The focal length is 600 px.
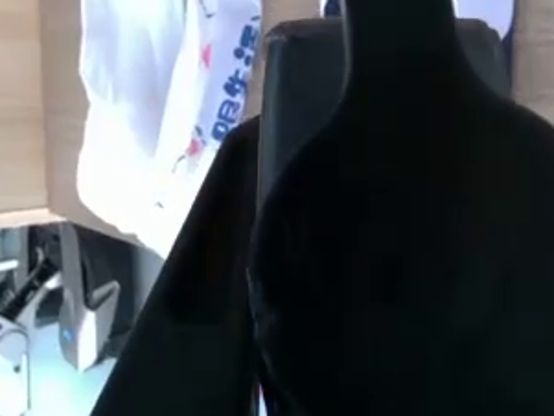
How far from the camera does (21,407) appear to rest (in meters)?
3.042

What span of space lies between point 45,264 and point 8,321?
0.212 metres

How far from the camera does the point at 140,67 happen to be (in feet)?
1.862

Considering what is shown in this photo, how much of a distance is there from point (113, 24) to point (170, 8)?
7.8cm

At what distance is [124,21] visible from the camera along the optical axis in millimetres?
567

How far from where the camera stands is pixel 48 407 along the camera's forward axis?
9.165ft

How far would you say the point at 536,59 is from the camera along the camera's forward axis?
31.9 centimetres

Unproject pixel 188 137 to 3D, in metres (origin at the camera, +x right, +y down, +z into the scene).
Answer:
(-0.063, -0.052, 0.434)

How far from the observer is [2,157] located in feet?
2.543

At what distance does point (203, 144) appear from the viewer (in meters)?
0.447

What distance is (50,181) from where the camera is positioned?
80.0cm

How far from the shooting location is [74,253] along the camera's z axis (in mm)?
1881

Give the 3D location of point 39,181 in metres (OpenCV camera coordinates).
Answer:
(-0.314, -0.037, 0.811)

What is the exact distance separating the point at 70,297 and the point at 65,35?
4.485 ft

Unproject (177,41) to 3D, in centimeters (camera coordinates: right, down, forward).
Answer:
(-8.8, -14.9, 53.1)

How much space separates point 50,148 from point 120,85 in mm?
260

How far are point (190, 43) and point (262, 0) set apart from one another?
0.315 ft

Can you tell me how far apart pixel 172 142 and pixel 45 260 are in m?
1.834
